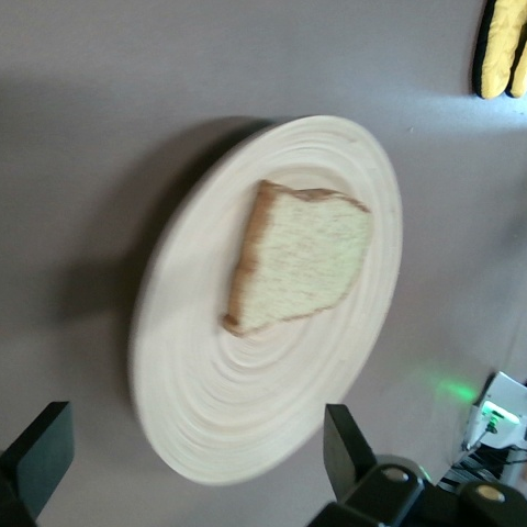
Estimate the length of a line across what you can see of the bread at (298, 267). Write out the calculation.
Physical size ≈ 10.9 cm
Edges: (284, 319), (321, 188)
Size in the image = √((321 - 284)² + (319 - 188)²) = 136 px
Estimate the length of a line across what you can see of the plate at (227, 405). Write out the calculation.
Physical size ≈ 28.6 cm
Edges: (177, 471), (352, 122)
Size in the image = √((352 - 177)² + (471 - 122)²) = 390 px
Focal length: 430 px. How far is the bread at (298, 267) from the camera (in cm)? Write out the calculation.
Depth = focal length × physical size / size in the image = 430 × 10.9 / 136 = 34.5 cm
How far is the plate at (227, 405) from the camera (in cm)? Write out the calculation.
Depth = focal length × physical size / size in the image = 430 × 28.6 / 390 = 31.5 cm
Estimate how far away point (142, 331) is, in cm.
24.3
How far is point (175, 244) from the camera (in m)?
0.244
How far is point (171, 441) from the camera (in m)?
0.295
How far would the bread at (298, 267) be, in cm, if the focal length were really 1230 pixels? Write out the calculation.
Depth = focal length × physical size / size in the image = 1230 × 10.9 / 136 = 98.6 cm
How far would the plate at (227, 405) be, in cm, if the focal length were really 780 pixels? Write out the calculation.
Depth = focal length × physical size / size in the image = 780 × 28.6 / 390 = 57.2 cm
